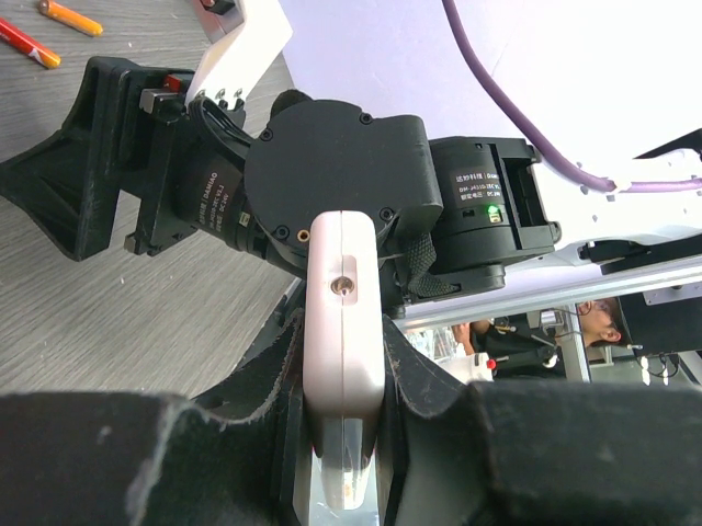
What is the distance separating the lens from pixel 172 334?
1.112ft

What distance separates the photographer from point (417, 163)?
0.494 ft

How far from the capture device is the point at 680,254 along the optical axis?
340mm

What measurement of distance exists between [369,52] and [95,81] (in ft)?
1.98

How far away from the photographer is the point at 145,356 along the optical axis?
30.9 centimetres

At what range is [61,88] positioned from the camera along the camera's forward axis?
293 mm

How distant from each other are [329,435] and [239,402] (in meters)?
0.03

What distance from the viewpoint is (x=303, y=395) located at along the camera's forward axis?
0.09 m

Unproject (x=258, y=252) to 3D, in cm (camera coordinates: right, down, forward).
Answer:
(-4.9, -0.7, 22.5)

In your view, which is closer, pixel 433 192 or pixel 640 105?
pixel 433 192

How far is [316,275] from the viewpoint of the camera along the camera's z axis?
0.313 feet

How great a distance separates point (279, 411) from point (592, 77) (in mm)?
779

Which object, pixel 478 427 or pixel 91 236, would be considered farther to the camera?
pixel 91 236

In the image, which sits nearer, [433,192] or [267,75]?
[433,192]

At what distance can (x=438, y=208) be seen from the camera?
15.6 centimetres

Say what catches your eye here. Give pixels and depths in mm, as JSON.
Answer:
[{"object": "remote control", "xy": [346, 318], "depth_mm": 88}]

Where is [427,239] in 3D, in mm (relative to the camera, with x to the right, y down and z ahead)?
(35, -12, 202)

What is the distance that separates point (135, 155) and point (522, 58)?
0.66 meters
